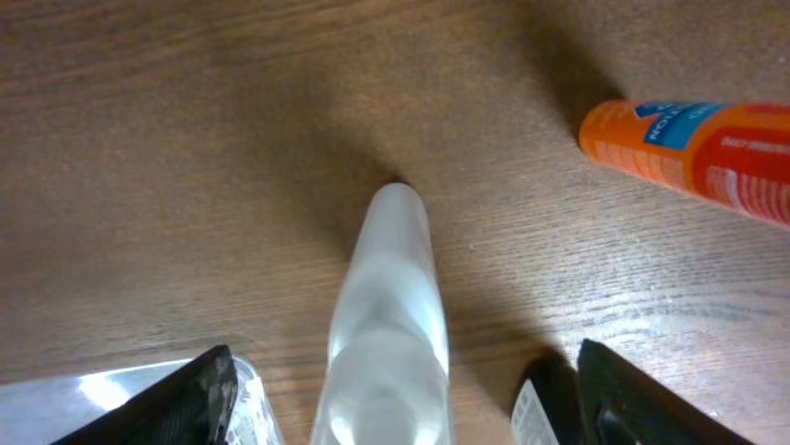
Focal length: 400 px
forward gap from the jaw tips along the gripper's pointing direction to the orange tube at [698, 141]:
3.6 cm
gripper-frame in-plane fingertip move to the white tube at [394, 334]:
0.1 cm to the right; 0.8 cm up
TCP lateral offset to the orange tube at [698, 141]:
8.3 cm to the right
